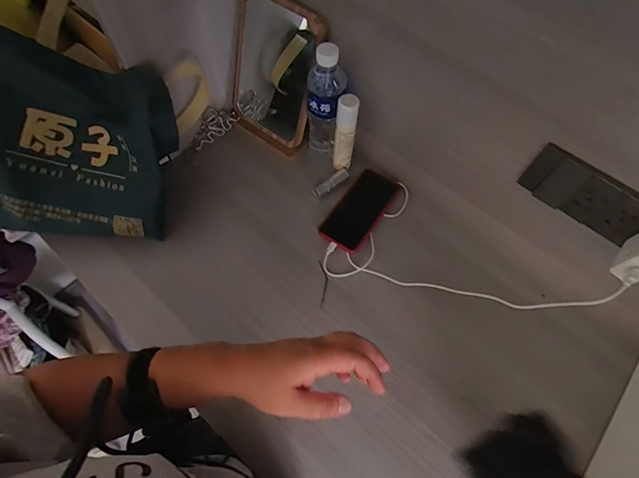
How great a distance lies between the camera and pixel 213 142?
71.2 centimetres

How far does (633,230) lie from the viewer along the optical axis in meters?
0.44

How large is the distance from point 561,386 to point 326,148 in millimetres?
513

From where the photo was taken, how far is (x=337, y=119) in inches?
23.47

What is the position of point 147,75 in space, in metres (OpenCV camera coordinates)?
(-0.228, -0.218, 0.504)

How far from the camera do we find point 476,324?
55.4 centimetres

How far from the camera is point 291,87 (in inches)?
32.94

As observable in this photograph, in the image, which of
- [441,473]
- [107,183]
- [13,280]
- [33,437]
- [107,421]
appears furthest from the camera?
[13,280]

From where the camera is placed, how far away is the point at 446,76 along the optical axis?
0.62 meters

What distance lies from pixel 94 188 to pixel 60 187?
0.05m

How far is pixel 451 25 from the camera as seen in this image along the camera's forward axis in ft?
1.90

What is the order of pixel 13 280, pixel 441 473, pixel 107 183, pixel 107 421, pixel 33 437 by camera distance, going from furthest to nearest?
pixel 13 280 → pixel 107 183 → pixel 441 473 → pixel 107 421 → pixel 33 437

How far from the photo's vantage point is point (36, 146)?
1.802ft

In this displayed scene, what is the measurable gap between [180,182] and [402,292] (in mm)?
424

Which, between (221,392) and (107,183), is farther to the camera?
(107,183)

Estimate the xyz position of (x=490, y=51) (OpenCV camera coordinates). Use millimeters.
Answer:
(267, -292, 592)

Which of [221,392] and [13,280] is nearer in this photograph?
[221,392]

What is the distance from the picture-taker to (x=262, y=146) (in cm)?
70.2

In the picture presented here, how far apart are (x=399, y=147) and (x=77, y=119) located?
1.710 feet

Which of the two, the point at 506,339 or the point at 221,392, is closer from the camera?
the point at 221,392

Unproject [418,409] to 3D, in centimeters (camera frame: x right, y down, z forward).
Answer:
(14.1, 24.4, 54.1)

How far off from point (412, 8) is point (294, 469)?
0.68m

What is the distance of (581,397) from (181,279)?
0.59 m
